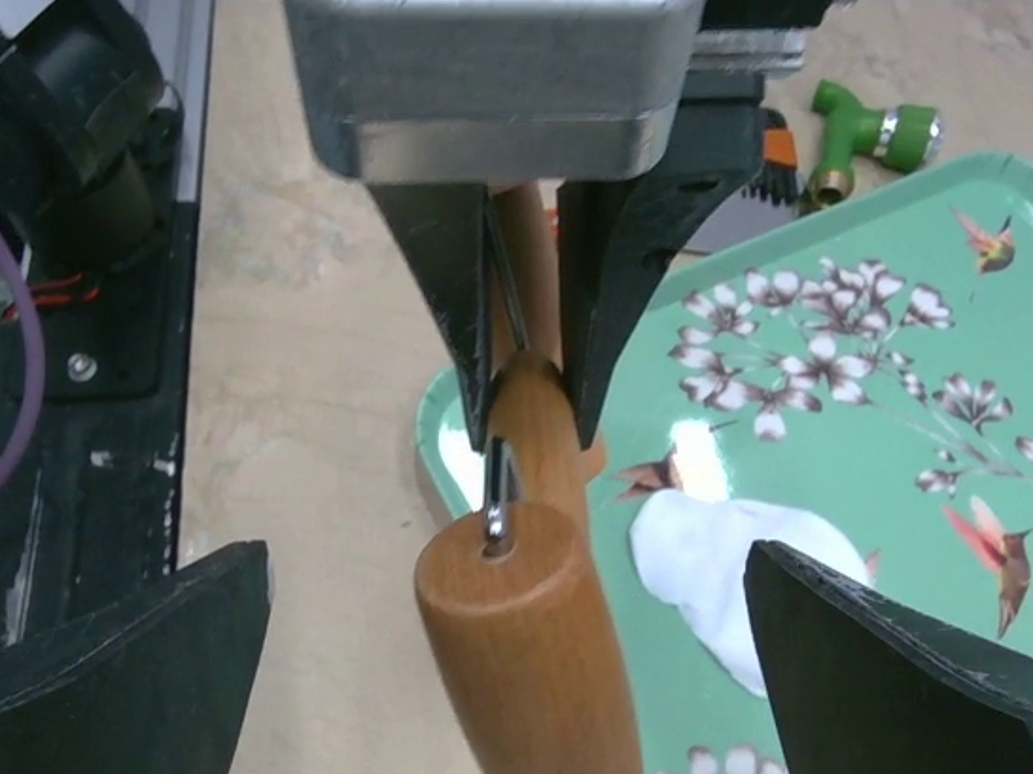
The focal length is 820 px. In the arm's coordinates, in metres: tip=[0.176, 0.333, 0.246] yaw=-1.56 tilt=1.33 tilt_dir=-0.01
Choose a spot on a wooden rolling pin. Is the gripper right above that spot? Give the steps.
Wooden rolling pin: pixel (517, 619)
Where the gripper would land: (507, 569)
Error right in the image ≈ 0.000 m
Error up in the image ≈ -0.017 m
Image right, in the arm's axes = (cos(yaw), sin(yaw)) = (cos(-1.56), sin(-1.56)) = (0.011, -1.000)
Image up, in the arm's axes = (-sin(yaw), cos(yaw)) = (1.000, 0.011)
Move = error right × image right + error up × image up = 0.000 × (0.011, -1.000) + (-0.017) × (1.000, 0.011) = (-0.017, 0.000) m
New position = tip + move = (0.176, 0.333) + (-0.017, 0.000) = (0.159, 0.333) m
Length of the move = √((-0.017)² + 0.000²) = 0.017 m
Lined up (within 0.02 m)? 0.017 < 0.02, so yes
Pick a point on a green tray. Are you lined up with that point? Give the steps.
Green tray: pixel (1030, 385)
Where the gripper would land: (507, 569)
Error right in the image ≈ 0.319 m
Error up in the image ≈ 0.201 m
Image right, in the arm's axes = (cos(yaw), sin(yaw)) = (cos(-1.56), sin(-1.56)) = (0.011, -1.000)
Image up, in the arm's axes = (-sin(yaw), cos(yaw)) = (1.000, 0.011)
Move = error right × image right + error up × image up = 0.319 × (0.011, -1.000) + 0.201 × (1.000, 0.011) = (0.205, -0.317) m
New position = tip + move = (0.176, 0.333) + (0.205, -0.317) = (0.381, 0.016) m
Length of the move = √(0.205² + (-0.317)²) = 0.378 m
Lined up (within 0.02 m)? 0.378 ≥ 0.02, so no
